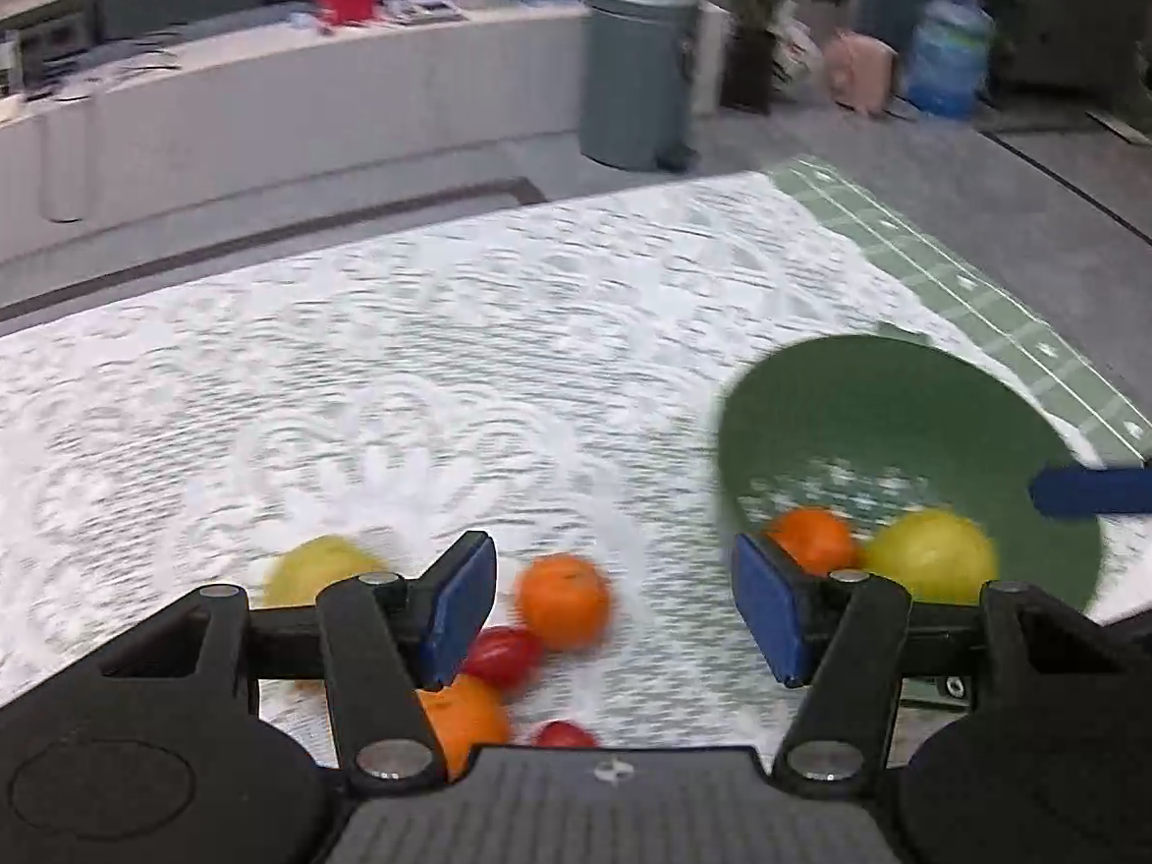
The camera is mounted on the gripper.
Which side of the small orange @ [562, 596], right or left from the camera's view, can a gripper come in from sideways with no risk of bumping the yellow fruit @ [327, 559]?
=> Right
If the wrist camera were rolled a full turn about its viewing axis before the shot, which side of the small orange @ [562, 596] would the yellow fruit @ [327, 559] appear on, left or right?
=> Left
